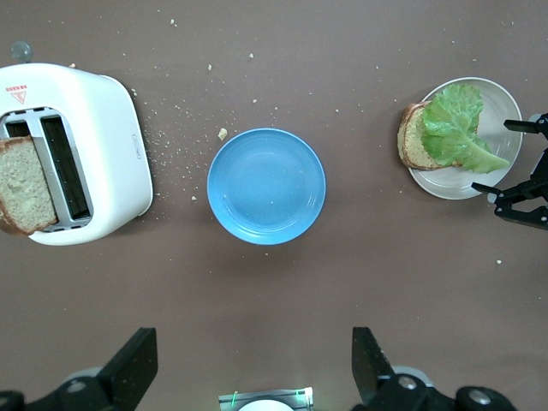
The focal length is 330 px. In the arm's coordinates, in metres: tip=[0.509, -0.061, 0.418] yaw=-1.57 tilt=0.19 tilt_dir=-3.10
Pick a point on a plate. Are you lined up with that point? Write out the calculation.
Plate: at (265, 177)
Where the gripper would land: (268, 178)
Error right in the image ≈ -0.004 m
Error up in the image ≈ 0.002 m
Image right, in the arm's axes = (cos(yaw), sin(yaw)) = (cos(-1.57), sin(-1.57)) = (0.001, -1.000)
Image up, in the arm's axes = (-sin(yaw), cos(yaw)) = (1.000, 0.001)
Move = error right * image right + error up * image up = -0.004 * (0.001, -1.000) + 0.002 * (1.000, 0.001) = (0.002, 0.004) m
Target = tip + move = (0.509, -0.061) + (0.002, 0.004) = (0.511, -0.057) m
Length of the move = sqrt(0.002^2 + 0.004^2) = 0.004 m
Lined up (within 0.02 m)? 0.004 < 0.02, so yes
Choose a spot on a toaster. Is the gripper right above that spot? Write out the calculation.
Toaster: at (79, 116)
Where the gripper would land: (268, 178)
Error right in the image ≈ -0.219 m
Error up in the image ≈ 0.109 m
Image right, in the arm's axes = (cos(yaw), sin(yaw)) = (cos(-1.57), sin(-1.57)) = (0.001, -1.000)
Image up, in the arm's axes = (-sin(yaw), cos(yaw)) = (1.000, 0.001)
Move = error right * image right + error up * image up = -0.219 * (0.001, -1.000) + 0.109 * (1.000, 0.001) = (0.109, 0.219) m
Target = tip + move = (0.509, -0.061) + (0.109, 0.219) = (0.618, 0.158) m
Length of the move = sqrt(0.109^2 + 0.219^2) = 0.245 m
Lined up (within 0.02 m)? 0.245 >= 0.02, so no
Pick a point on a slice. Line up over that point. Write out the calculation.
Slice: at (27, 211)
Where the gripper would land: (268, 178)
Error right in the image ≈ -0.272 m
Error up in the image ≈ 0.004 m
Image right, in the arm's axes = (cos(yaw), sin(yaw)) = (cos(-1.57), sin(-1.57)) = (0.001, -1.000)
Image up, in the arm's axes = (-sin(yaw), cos(yaw)) = (1.000, 0.001)
Move = error right * image right + error up * image up = -0.272 * (0.001, -1.000) + 0.004 * (1.000, 0.001) = (0.004, 0.272) m
Target = tip + move = (0.509, -0.061) + (0.004, 0.272) = (0.513, 0.211) m
Length of the move = sqrt(0.004^2 + 0.272^2) = 0.272 m
Already lined up (within 0.02 m)? 0.272 >= 0.02, so no
